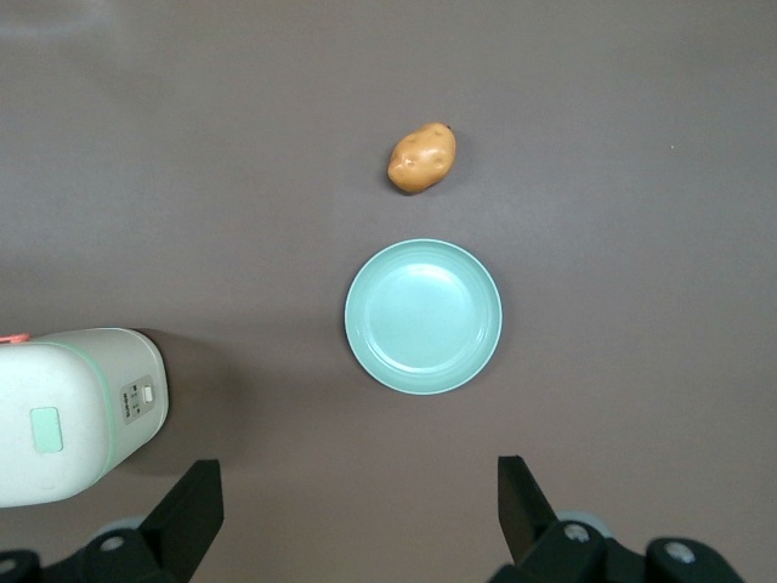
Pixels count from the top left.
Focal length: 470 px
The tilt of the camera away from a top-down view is 4°.
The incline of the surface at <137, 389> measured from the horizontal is 88°.
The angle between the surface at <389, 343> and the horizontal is 2°.
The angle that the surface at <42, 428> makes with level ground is 3°.
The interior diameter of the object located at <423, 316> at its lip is 7.2 inches.
